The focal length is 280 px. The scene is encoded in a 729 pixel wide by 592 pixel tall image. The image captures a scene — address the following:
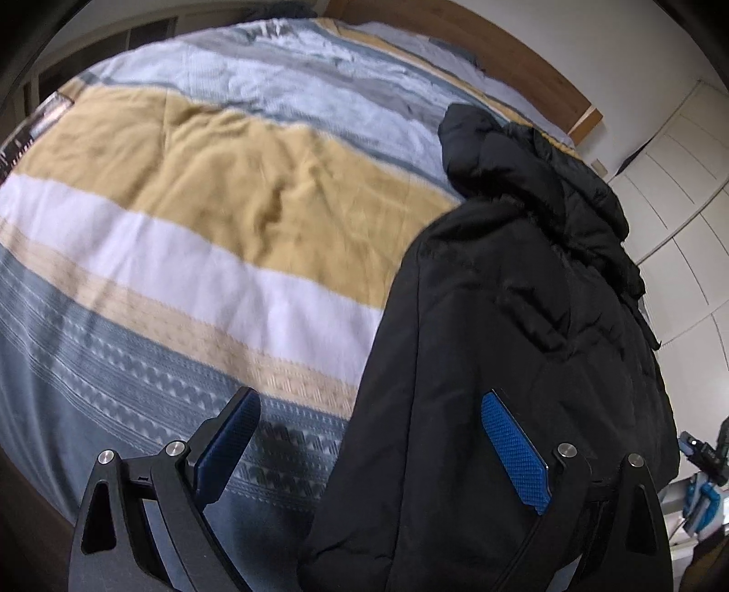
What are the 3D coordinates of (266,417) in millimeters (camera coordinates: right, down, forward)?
(-49, 51, 120)

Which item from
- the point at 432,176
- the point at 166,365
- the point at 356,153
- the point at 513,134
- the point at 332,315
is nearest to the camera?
the point at 166,365

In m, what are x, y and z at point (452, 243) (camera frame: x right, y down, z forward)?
(0.055, -0.045, 0.181)

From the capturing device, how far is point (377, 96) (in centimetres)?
38.1

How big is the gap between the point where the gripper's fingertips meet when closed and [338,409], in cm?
2.4

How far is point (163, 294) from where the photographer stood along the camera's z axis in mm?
120

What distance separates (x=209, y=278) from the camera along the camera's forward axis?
139mm

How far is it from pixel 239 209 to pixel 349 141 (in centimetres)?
15.4

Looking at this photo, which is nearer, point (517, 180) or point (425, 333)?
point (425, 333)

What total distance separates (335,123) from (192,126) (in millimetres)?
160

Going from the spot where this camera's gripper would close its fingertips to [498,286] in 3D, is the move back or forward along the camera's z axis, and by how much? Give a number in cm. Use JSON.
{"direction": "forward", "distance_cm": 3.4}

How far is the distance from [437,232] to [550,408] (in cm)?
13.6

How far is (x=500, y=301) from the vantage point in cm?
15.6

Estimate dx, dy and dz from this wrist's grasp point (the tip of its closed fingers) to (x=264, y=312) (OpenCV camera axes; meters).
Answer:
(-0.059, -0.034, 0.017)

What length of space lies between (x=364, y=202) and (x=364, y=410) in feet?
0.56

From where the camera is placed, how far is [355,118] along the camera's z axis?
0.30 metres

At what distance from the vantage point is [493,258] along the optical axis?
0.586 ft

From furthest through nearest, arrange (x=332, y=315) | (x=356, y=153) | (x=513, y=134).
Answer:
1. (x=513, y=134)
2. (x=356, y=153)
3. (x=332, y=315)

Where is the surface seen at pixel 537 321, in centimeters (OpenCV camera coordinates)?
(11.1, 0.7, 16.4)

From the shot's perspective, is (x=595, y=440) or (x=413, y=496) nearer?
(x=413, y=496)

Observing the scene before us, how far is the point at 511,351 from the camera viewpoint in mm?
140

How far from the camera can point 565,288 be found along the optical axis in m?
0.19

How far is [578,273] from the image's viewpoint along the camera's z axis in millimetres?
223

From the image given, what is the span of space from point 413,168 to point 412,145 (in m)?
0.07

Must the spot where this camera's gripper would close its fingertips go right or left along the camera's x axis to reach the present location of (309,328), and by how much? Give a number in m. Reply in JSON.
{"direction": "left", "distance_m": 0.034}

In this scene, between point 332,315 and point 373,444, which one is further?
point 332,315

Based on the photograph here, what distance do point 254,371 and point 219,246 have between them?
8.2 centimetres
